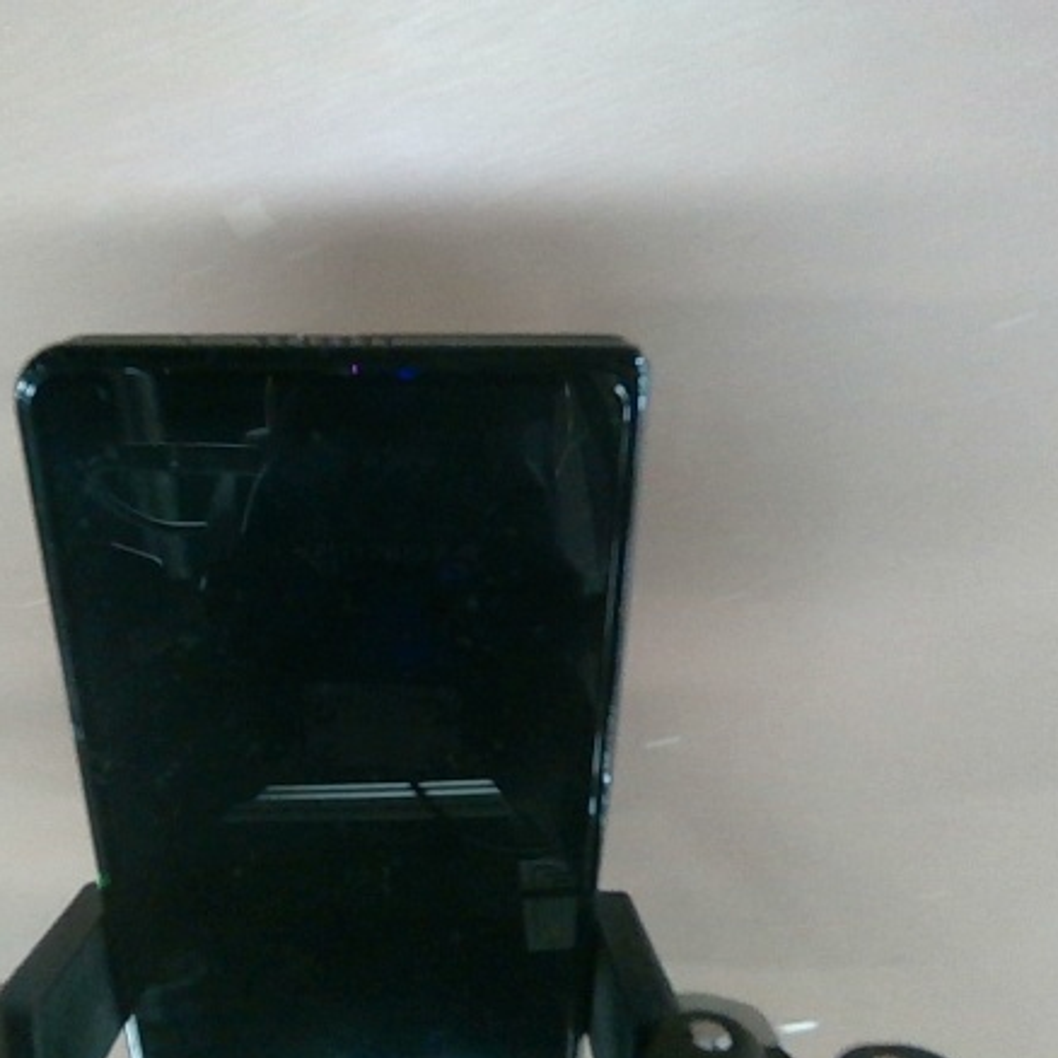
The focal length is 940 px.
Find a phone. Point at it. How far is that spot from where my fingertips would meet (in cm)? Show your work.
Where the fingertips would meet: pixel (364, 923), depth ≈ 16.4 cm
Phone: pixel (336, 556), depth ≈ 11.2 cm
Forward = object depth - fingertip depth = 11.2 - 16.4 = -5.2 cm
Right of the fingertips ≈ 0.0 cm
Down from the fingertips ≈ -6.3 cm
Total distance = sqrt(forward^2 + right^2 + down^2) = sqrt((-5.2)^2 + 0.0^2 + (-6.3)^2) = 8.2 cm
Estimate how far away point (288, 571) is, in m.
0.11
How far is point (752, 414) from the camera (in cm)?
17.5
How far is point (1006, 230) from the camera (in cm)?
16.0
